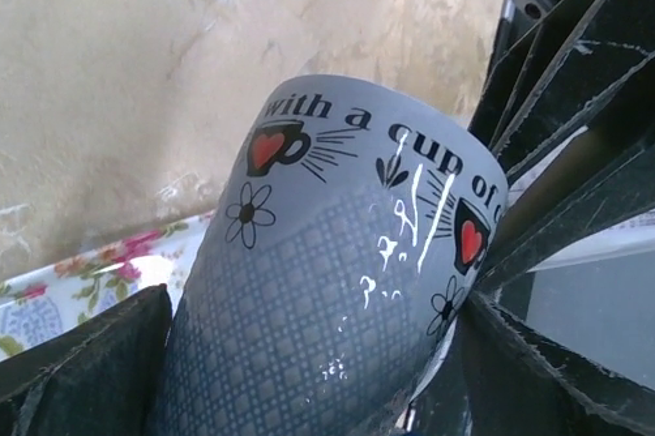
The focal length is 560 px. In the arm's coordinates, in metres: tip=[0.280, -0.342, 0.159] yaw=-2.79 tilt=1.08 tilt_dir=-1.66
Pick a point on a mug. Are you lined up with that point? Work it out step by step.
Mug: pixel (360, 210)
Spot straight below the gripper: (313, 301)
Gap right in the image ~ -0.013 m, after correcting for the viewing angle (in raw pixels, the point is right of the landing spot)
Gap up in the image ~ 0.021 m
Image right, in the arm's axes = (cos(yaw), sin(yaw)) = (cos(-2.79), sin(-2.79)) = (-0.939, -0.344)
Image up, in the arm's axes = (-sin(yaw), cos(yaw)) = (0.344, -0.939)
Move = gap right * image right + gap up * image up = -0.013 * (-0.939, -0.344) + 0.021 * (0.344, -0.939) = (0.019, -0.015) m
New position = tip + move = (0.280, -0.342) + (0.019, -0.015) = (0.299, -0.357) m
Length of the move = sqrt(0.019**2 + (-0.015)**2) = 0.024 m
Lined up (within 0.02 m)? 0.024 >= 0.02, so no
